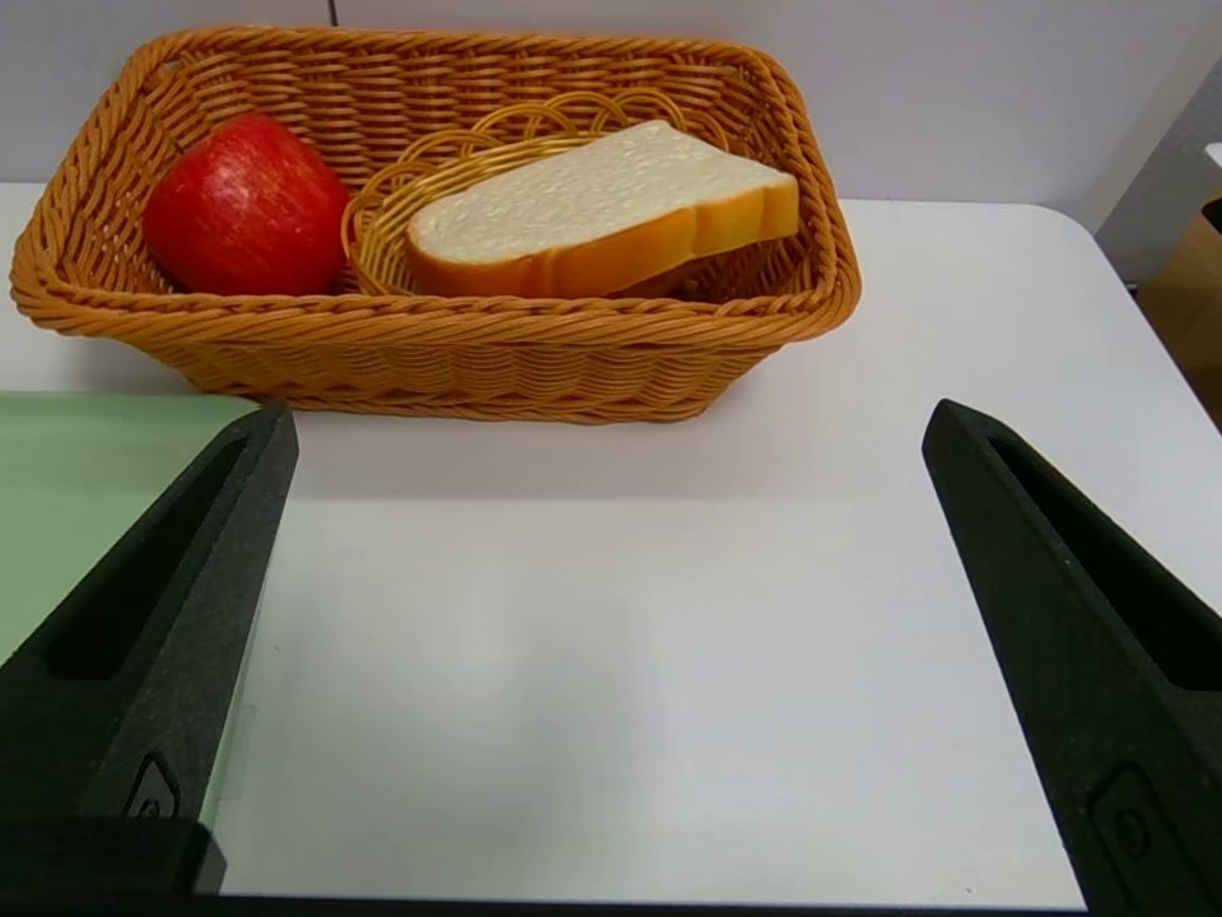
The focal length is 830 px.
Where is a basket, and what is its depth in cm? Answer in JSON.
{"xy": [486, 358], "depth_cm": 30.6}
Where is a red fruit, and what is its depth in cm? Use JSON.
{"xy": [250, 199], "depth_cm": 31.0}
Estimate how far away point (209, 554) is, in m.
0.092
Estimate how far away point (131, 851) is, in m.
0.061
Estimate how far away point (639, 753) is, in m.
0.273
